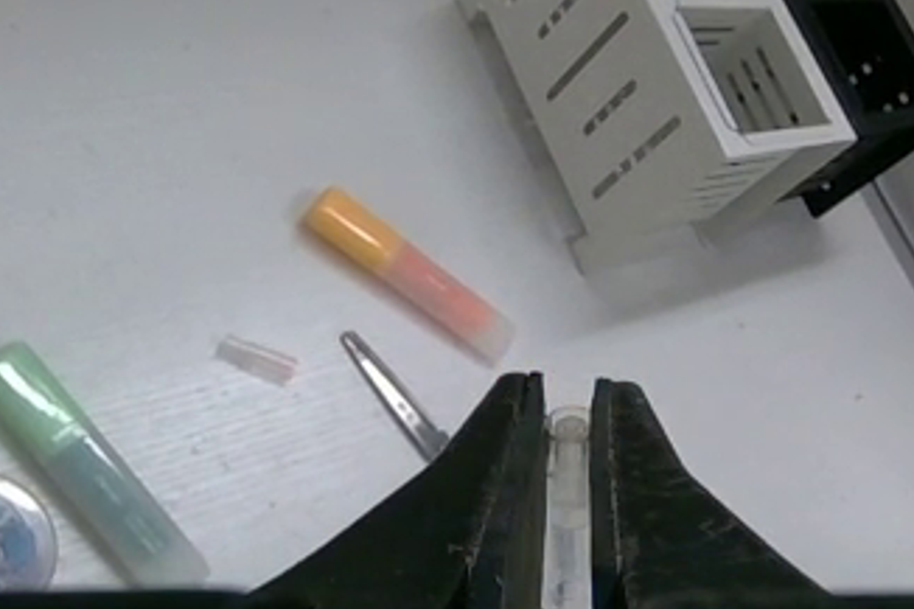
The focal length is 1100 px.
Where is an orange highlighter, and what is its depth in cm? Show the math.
Pixel: (337, 214)
Opposite edges: (314, 201), (509, 343)
Apparent span = √((509 - 314)² + (343 - 201)²) = 241 px
Real span ≈ 11.9 cm
Depth = focal length · real span / apparent span = 1100 · 11.9 / 241 = 54.3 cm
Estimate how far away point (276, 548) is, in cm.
45.3
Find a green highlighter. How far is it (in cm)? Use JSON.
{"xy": [26, 397], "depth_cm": 41.1}
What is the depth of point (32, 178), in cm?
46.4
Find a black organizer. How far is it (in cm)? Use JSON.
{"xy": [842, 4], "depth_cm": 65.6}
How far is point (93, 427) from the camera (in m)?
0.43
